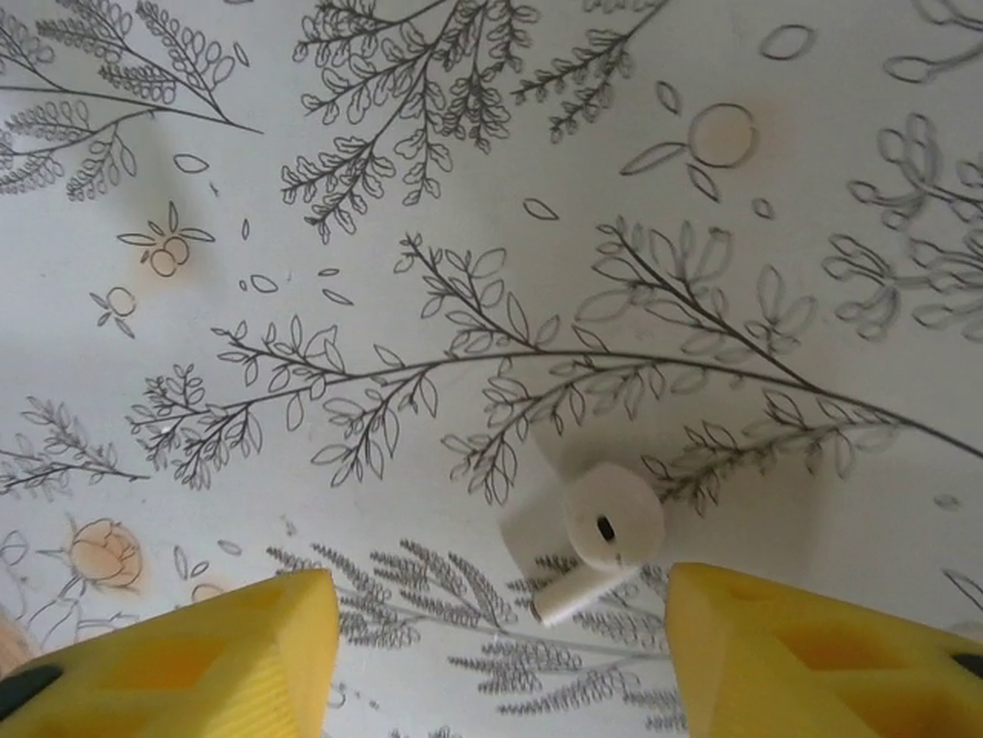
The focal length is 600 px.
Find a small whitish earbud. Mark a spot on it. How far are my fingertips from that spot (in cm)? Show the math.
Where the fingertips would meet: at (503, 597), depth ≈ 9.3 cm
Small whitish earbud: at (612, 511), depth ≈ 10.2 cm
Ahead = object depth − fingertip depth = 10.2 − 9.3 = 0.9 cm
Right of the fingertips ≈ 1.9 cm
Down from the fingertips ≈ -1.1 cm
Distance = √(ahead² + right² + down²) = √(0.9² + 1.9² + (-1.1)²) = 2.4 cm
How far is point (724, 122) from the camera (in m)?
0.084
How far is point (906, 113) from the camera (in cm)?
7.9
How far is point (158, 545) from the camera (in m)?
0.126
